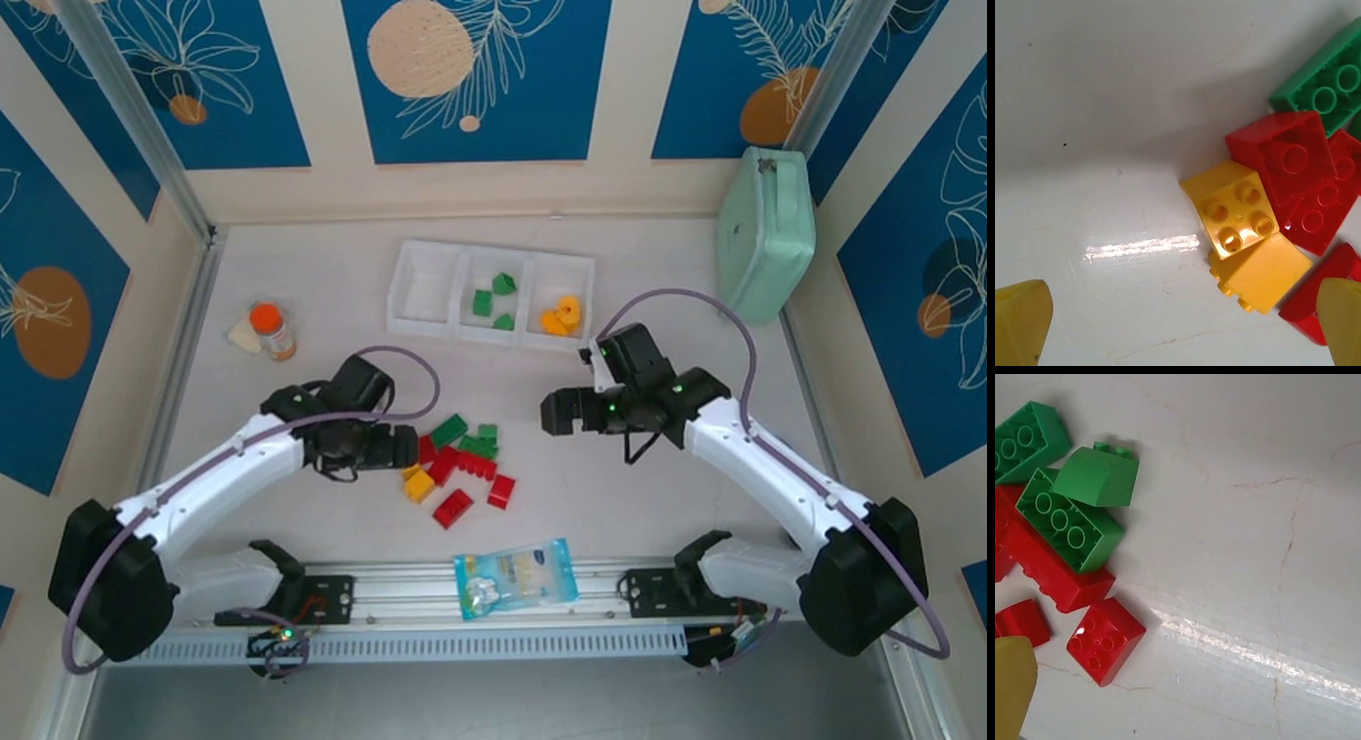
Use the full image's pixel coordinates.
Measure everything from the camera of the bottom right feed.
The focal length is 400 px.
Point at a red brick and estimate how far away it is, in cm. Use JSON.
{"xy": [1106, 639], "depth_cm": 22.7}
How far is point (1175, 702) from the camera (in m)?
0.23
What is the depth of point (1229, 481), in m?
0.22
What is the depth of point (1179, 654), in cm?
23.2
